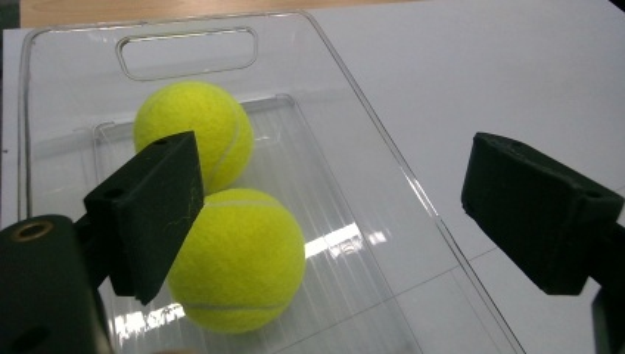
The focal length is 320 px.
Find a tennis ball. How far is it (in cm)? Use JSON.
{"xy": [239, 263], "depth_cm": 13.8}
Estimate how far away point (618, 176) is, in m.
0.302
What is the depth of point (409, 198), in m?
0.241
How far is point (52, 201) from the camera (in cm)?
19.3
